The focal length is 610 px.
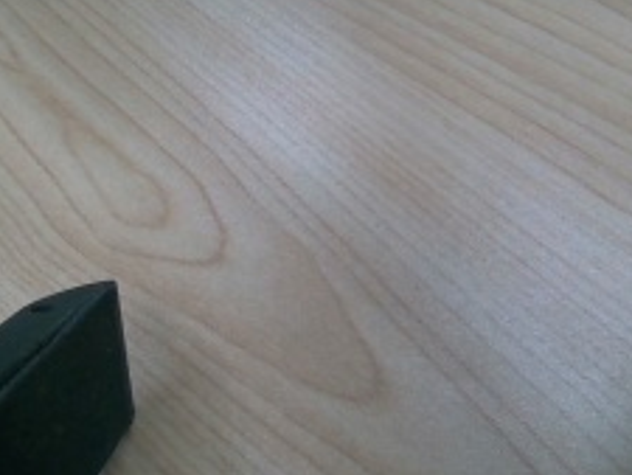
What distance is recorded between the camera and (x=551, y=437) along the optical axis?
0.091 metres

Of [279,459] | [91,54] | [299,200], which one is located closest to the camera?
[279,459]

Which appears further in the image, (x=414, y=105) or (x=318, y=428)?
(x=414, y=105)

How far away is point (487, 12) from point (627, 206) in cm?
5.5

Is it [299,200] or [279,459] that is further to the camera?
[299,200]

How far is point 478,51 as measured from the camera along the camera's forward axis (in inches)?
5.07

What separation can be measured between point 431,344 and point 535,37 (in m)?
0.073

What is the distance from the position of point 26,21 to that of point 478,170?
4.14 inches

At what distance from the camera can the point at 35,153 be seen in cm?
12.4

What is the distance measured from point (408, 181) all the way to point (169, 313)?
0.049 m

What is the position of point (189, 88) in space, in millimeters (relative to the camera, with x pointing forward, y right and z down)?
(129, -26, -31)

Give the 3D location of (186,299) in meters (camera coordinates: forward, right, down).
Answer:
(0.107, -0.022, 0.011)

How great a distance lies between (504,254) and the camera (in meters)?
0.106

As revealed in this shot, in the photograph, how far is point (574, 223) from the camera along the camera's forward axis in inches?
4.23

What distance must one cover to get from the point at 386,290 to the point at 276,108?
45 millimetres

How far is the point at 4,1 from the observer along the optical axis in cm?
14.6

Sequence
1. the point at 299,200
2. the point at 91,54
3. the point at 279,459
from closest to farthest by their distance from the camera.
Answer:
1. the point at 279,459
2. the point at 299,200
3. the point at 91,54

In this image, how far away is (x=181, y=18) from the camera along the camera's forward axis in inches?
5.49

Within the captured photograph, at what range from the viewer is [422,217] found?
111mm

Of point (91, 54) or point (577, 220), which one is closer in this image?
point (577, 220)

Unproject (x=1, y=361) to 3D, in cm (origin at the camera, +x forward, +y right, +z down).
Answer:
(6.4, -3.2, 1.3)

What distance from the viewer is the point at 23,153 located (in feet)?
0.407

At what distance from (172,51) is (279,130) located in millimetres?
32
